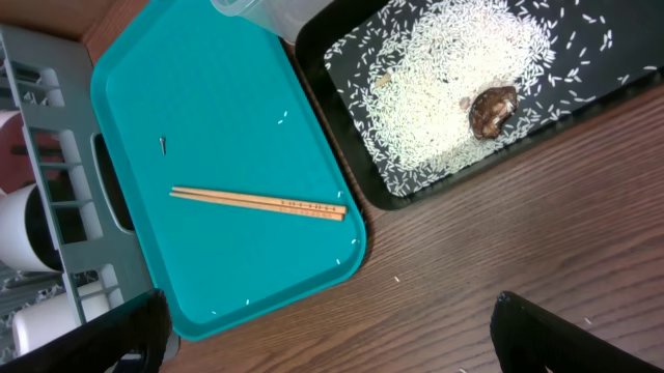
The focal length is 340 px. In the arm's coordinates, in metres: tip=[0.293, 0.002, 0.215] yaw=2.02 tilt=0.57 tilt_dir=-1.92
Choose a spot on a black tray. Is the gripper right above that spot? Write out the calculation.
Black tray: at (639, 27)
Spot straight below the gripper: (434, 217)
Offset right in the picture ≈ 0.137 m
Offset up in the picture ≈ 0.141 m
Picture right, in the arm's axes = (cos(yaw), sin(yaw)) = (cos(2.02), sin(2.02)) = (-0.434, 0.901)
Picture up, in the arm's axes = (-sin(yaw), cos(yaw)) = (-0.901, -0.434)
Move = offset right × picture right + offset up × picture up = 0.137 × (-0.434, 0.901) + 0.141 × (-0.901, -0.434) = (-0.186, 0.062) m
Goal = tip + move = (0.293, 0.002) + (-0.186, 0.062) = (0.107, 0.064) m
Length of the move = √((-0.186)² + 0.062²) = 0.196 m
Lined up (within 0.02 m)? 0.196 ≥ 0.02, so no
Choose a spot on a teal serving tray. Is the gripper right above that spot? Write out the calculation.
Teal serving tray: at (197, 87)
Spot straight below the gripper: (434, 217)
Offset right in the picture ≈ -0.283 m
Offset up in the picture ≈ 0.145 m
Picture right, in the arm's axes = (cos(yaw), sin(yaw)) = (cos(2.02), sin(2.02)) = (-0.434, 0.901)
Picture up, in the arm's axes = (-sin(yaw), cos(yaw)) = (-0.901, -0.434)
Move = offset right × picture right + offset up × picture up = -0.283 × (-0.434, 0.901) + 0.145 × (-0.901, -0.434) = (-0.008, -0.318) m
Goal = tip + move = (0.293, 0.002) + (-0.008, -0.318) = (0.285, -0.316) m
Length of the move = √((-0.008)² + (-0.318)²) = 0.318 m
Lined up (within 0.02 m)? 0.318 ≥ 0.02, so no
